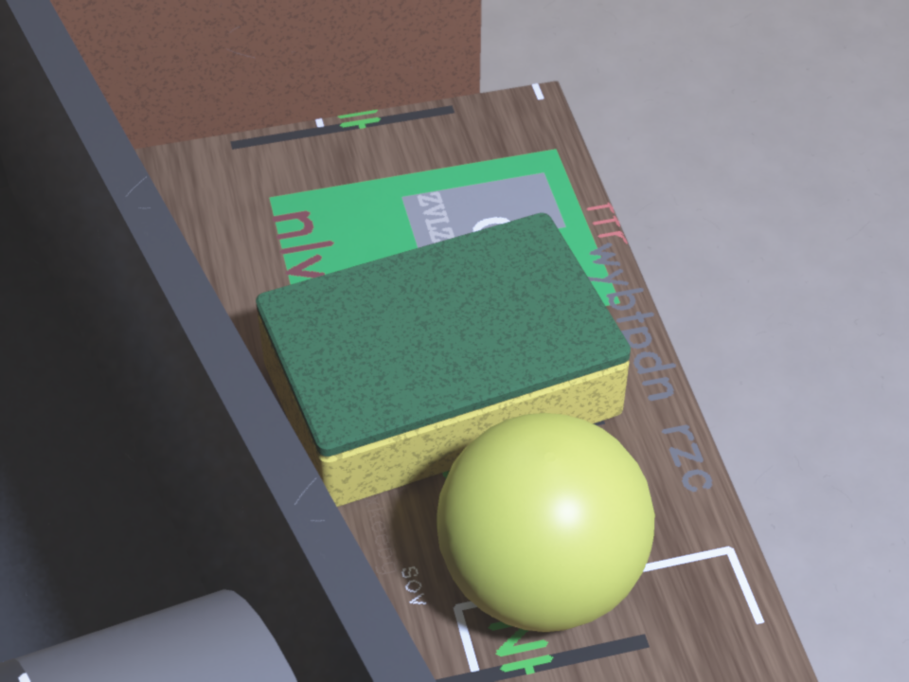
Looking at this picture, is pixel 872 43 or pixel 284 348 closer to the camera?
pixel 284 348

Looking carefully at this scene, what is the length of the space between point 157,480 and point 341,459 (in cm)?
6.2

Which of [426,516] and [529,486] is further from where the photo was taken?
[426,516]

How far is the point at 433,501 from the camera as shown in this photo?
1.800 ft

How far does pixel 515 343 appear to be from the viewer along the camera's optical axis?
21.54 inches

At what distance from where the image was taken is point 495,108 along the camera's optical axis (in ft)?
2.217

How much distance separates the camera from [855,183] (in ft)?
6.022

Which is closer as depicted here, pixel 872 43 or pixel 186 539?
pixel 186 539

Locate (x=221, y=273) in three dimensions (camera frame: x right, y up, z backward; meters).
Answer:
(-0.088, 0.025, -0.616)

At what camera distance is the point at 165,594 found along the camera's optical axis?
522 millimetres

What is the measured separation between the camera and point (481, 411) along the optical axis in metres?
0.538

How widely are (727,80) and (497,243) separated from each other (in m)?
1.432

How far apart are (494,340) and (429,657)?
10.8 cm

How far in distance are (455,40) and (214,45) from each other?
12.9cm

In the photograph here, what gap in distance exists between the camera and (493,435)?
49.3 cm

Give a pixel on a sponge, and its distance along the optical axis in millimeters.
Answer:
(438, 352), 545 millimeters

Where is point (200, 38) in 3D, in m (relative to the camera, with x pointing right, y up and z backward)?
(-0.129, 0.154, -0.833)

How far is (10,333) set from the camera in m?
0.592
